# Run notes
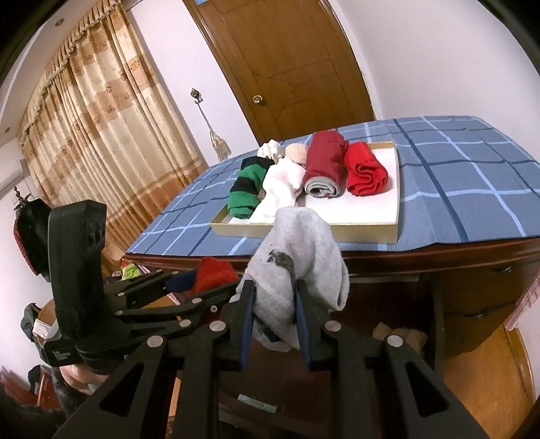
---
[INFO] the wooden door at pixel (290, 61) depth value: 103.8cm
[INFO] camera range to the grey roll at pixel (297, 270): 10.7cm
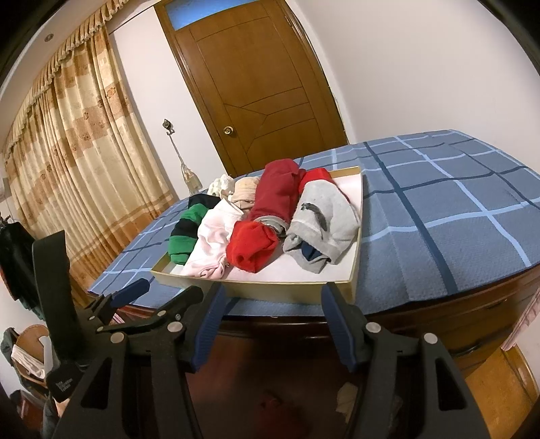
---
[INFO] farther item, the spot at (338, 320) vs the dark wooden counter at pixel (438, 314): the dark wooden counter at pixel (438, 314)
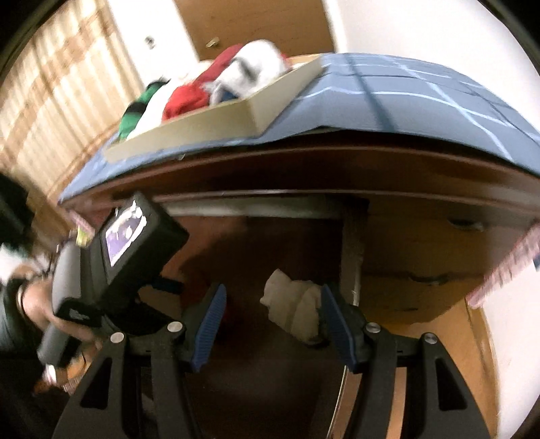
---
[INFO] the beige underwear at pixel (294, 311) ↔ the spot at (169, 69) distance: 157.9cm
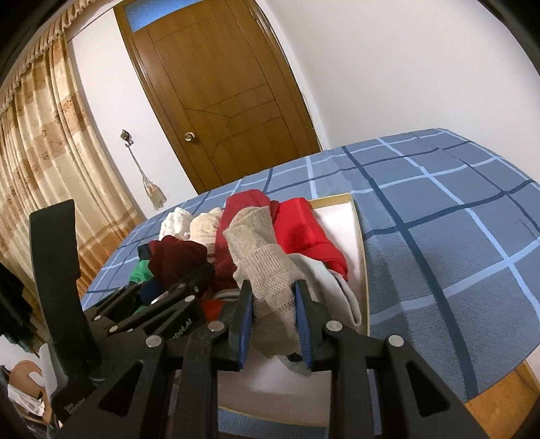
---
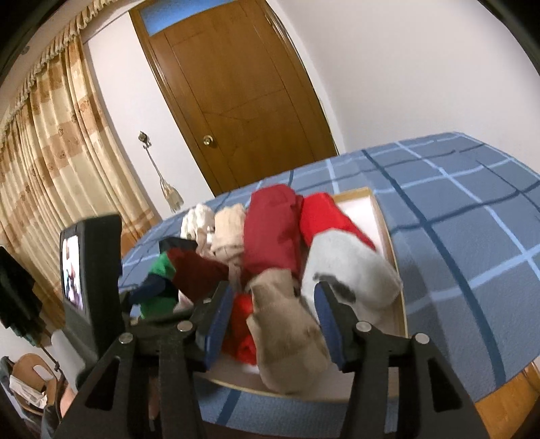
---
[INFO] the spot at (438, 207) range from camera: 21.2cm
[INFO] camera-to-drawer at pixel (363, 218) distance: 25.3cm
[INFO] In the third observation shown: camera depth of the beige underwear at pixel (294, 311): 17.8cm
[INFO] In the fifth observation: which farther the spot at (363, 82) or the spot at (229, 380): the spot at (363, 82)
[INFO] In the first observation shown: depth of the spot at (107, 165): 130.8cm
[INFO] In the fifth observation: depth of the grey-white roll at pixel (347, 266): 13.5cm
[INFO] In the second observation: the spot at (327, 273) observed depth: 19.8cm
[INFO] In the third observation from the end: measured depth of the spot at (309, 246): 25.2cm
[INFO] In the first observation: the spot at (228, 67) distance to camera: 105.9cm
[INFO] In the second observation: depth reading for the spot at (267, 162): 141.2cm
